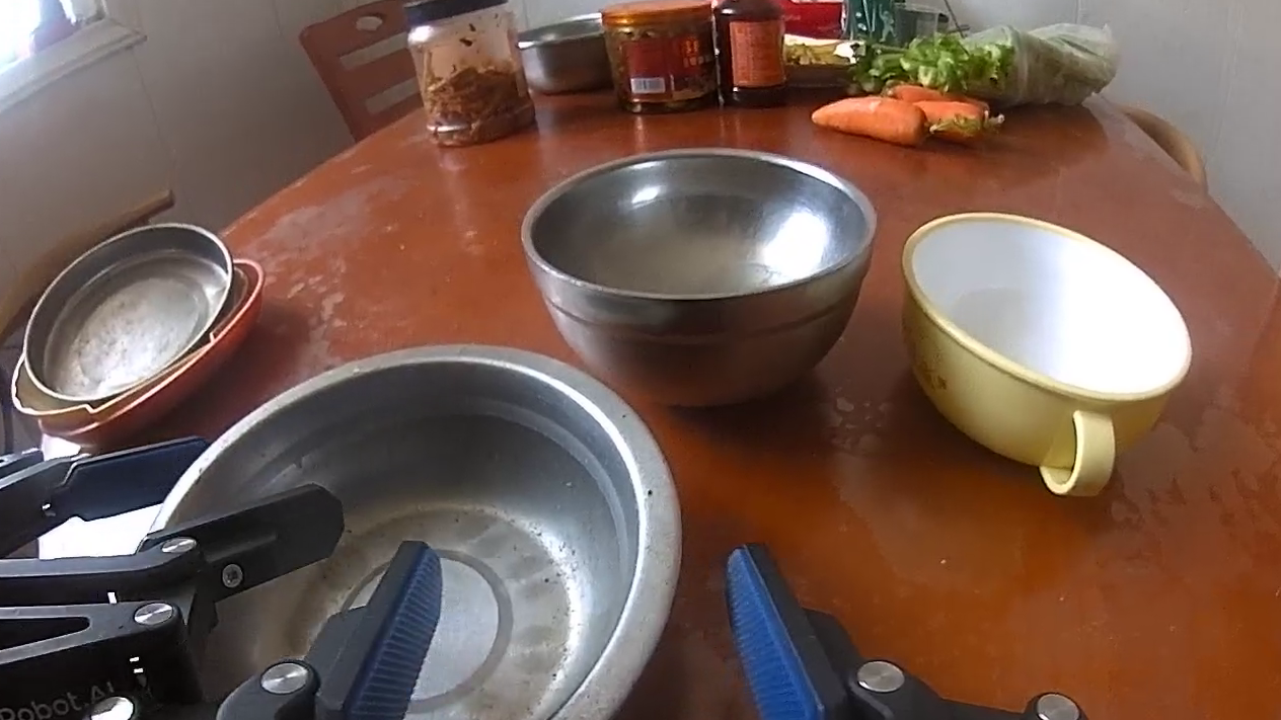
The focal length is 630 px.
Taking x to grow rightward, would the offset dx = x_object - x_centre for the yellow handled bowl @ (1042, 347) be negative or positive?
positive
If the goal is to get the yellow handled bowl @ (1042, 347) nearer the photo's vertical midline, should I tap its left or right side?
right
